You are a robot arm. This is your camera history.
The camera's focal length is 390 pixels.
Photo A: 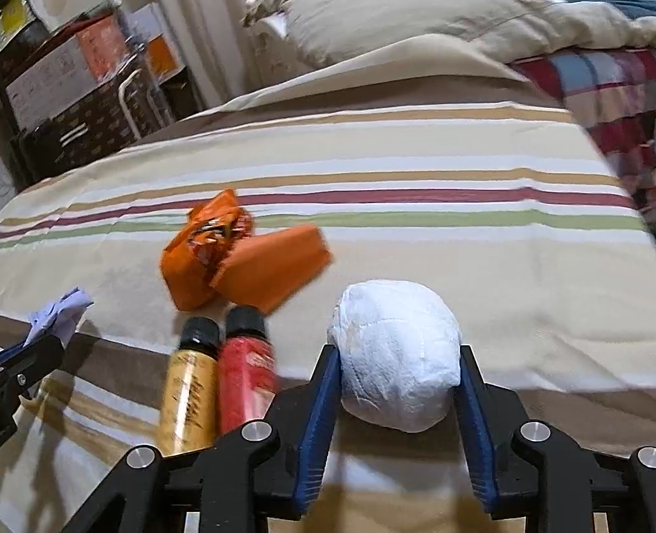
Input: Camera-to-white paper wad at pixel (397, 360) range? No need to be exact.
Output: 11 centimetres
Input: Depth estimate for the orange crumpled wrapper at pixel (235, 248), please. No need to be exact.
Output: 18 centimetres
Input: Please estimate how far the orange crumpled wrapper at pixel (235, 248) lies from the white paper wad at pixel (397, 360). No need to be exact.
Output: 10 centimetres
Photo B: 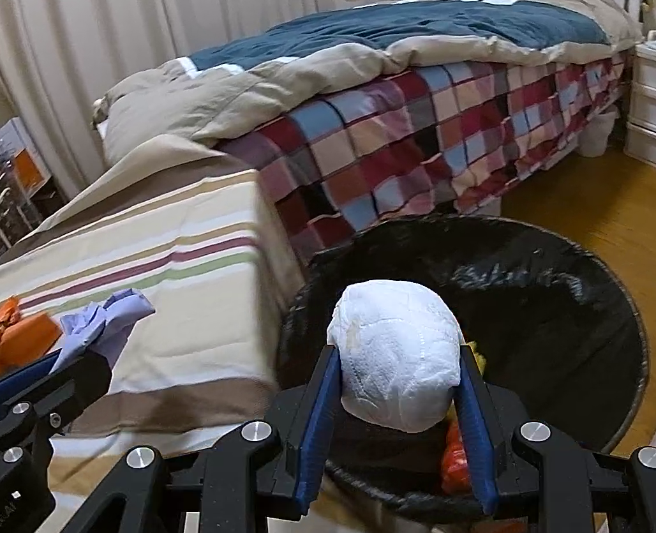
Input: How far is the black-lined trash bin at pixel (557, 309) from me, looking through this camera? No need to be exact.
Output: 30 centimetres
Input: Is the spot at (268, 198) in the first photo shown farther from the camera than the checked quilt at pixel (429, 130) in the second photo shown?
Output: no
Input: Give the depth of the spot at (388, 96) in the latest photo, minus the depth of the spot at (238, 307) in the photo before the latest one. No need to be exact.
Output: 45 centimetres
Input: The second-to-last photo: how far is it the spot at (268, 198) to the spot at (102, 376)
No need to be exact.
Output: 15 centimetres
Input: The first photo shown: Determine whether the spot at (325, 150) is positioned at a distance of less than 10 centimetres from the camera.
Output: no
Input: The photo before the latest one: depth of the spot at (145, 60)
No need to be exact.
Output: 133 centimetres
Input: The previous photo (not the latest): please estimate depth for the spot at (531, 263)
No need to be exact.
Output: 17 centimetres
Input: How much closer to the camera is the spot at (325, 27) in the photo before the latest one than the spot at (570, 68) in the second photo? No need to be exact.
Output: 39 centimetres
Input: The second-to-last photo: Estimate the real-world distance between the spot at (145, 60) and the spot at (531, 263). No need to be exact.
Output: 167 centimetres
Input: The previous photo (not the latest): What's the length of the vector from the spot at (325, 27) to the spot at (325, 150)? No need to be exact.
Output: 36 centimetres
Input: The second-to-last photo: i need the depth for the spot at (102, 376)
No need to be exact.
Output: 19 centimetres
